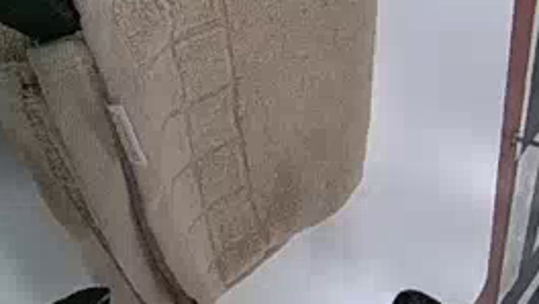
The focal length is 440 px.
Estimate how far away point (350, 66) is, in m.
0.26
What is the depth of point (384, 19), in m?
0.34
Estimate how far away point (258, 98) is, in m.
0.23
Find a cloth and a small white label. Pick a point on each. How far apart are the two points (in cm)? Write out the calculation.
Cloth: at (184, 119), depth ≈ 19.9 cm
Small white label: at (125, 129), depth ≈ 17.2 cm
Difference across the image ≈ 1.9 cm
Depth difference = 19.9 - 17.2 = 2.7 cm
Total distance = √(difference across the image² + depth difference²) = √(1.9² + 2.7²) = 3.3 cm
